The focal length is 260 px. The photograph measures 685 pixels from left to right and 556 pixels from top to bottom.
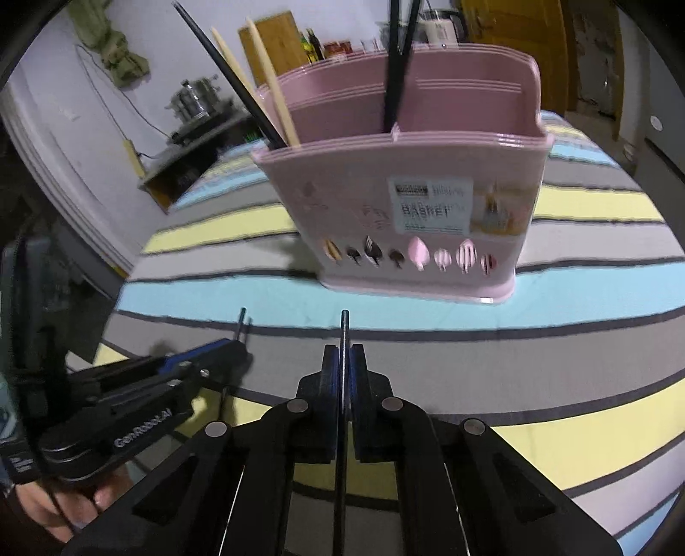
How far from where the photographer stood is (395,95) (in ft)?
0.330

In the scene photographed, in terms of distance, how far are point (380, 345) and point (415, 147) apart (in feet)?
0.377

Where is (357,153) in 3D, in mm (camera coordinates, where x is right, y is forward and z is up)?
(7, 100, 56)

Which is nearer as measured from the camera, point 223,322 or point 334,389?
point 334,389

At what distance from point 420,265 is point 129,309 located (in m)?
0.362

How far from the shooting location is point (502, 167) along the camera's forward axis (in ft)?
0.271

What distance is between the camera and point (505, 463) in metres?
0.048

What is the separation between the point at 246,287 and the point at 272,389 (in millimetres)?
97

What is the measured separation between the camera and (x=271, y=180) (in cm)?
13.0

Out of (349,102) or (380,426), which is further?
(349,102)

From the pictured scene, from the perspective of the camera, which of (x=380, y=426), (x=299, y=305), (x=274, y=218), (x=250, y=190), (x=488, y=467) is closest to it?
(x=488, y=467)

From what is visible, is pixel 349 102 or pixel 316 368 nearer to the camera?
pixel 349 102

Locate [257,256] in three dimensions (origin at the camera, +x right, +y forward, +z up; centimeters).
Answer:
(-8.0, 24.2, 2.9)

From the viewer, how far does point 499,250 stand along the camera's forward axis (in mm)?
122

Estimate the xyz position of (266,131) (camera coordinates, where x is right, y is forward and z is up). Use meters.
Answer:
(-0.042, 0.125, 0.088)

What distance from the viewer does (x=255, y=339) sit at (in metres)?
0.189

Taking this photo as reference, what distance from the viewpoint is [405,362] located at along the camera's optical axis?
0.490ft

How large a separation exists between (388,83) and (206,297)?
23.1 cm

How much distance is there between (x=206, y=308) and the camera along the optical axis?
22.4 cm

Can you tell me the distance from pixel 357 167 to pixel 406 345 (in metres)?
0.105

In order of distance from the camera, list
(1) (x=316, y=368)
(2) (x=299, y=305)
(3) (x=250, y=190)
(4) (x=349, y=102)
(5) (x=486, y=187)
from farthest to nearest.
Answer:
(3) (x=250, y=190), (2) (x=299, y=305), (1) (x=316, y=368), (4) (x=349, y=102), (5) (x=486, y=187)

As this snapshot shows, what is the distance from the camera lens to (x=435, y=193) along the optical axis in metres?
0.106

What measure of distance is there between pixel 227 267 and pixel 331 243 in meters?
0.137
